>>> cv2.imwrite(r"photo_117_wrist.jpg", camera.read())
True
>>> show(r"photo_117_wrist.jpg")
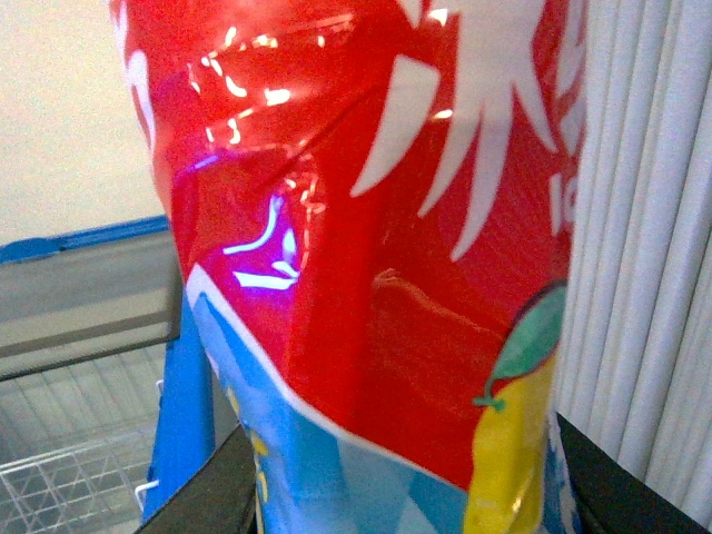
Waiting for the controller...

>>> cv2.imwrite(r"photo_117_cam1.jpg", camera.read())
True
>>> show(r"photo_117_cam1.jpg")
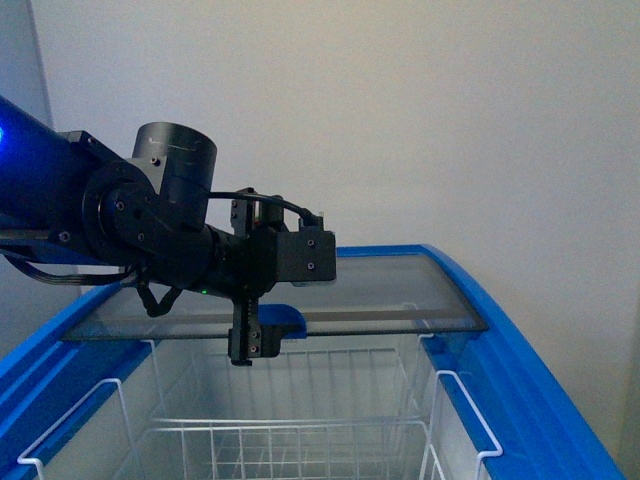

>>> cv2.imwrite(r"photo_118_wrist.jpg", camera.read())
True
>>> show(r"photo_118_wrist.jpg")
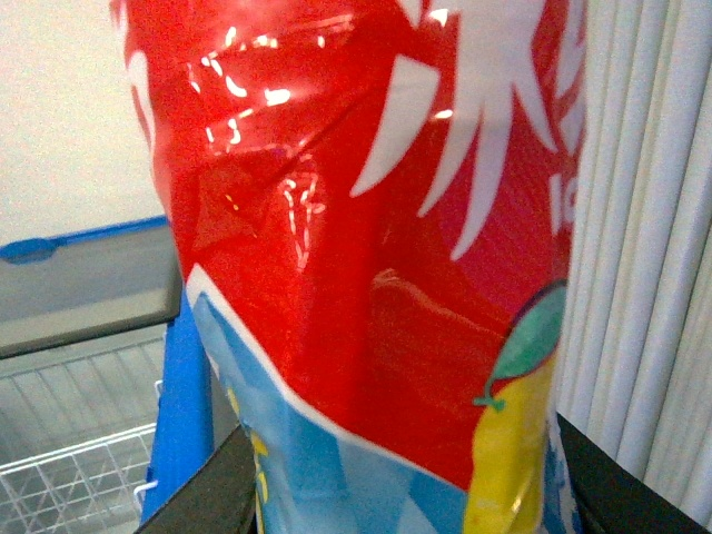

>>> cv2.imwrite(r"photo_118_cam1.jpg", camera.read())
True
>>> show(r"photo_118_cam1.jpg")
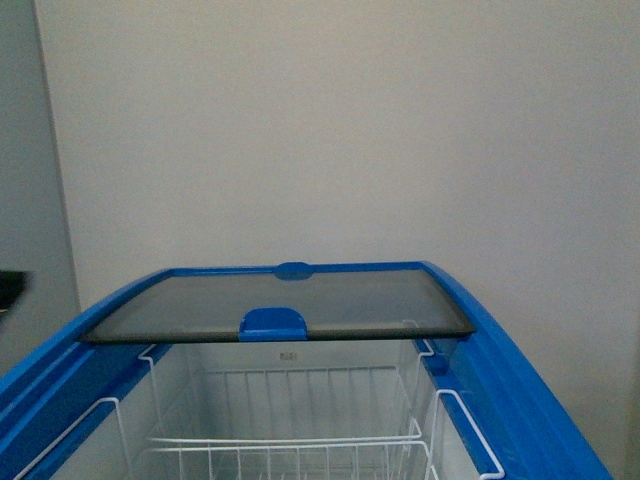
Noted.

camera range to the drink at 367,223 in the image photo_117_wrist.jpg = 5.7 centimeters
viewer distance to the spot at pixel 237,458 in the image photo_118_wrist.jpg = 7.0 centimeters
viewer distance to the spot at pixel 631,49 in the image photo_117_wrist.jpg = 40.0 centimeters
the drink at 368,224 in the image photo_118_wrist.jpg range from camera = 5.7 centimeters
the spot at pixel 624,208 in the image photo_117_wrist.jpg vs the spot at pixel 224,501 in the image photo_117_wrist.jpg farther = the spot at pixel 624,208 in the image photo_117_wrist.jpg
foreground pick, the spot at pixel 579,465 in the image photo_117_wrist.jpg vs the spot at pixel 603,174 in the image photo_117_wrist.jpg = the spot at pixel 579,465 in the image photo_117_wrist.jpg
